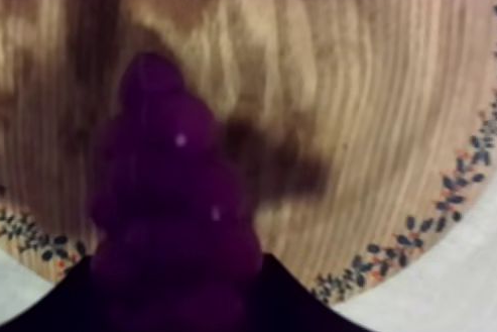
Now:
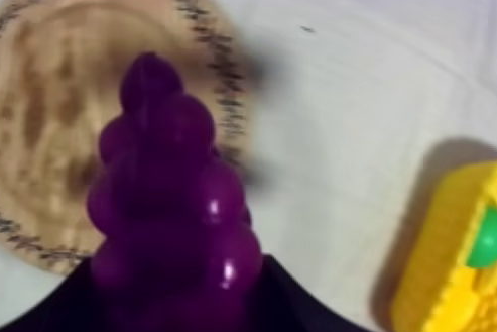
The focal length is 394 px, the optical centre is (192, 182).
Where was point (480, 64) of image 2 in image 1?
out of view
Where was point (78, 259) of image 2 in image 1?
hidden
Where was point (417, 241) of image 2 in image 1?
out of view
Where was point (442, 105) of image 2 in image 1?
out of view
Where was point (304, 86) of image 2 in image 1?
out of view
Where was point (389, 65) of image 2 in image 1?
out of view
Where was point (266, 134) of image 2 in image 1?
out of view
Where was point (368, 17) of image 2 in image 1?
out of view
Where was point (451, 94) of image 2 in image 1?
out of view
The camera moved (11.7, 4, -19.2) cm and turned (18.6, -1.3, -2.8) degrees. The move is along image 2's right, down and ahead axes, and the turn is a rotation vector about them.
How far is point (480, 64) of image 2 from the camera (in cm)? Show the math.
In image 1: out of view, so can't triangulate
Depth by eye ~ 32.5 cm
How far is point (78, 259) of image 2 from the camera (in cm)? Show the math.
In image 1: hidden, so can't triangulate
Depth by eye ~ 35.4 cm
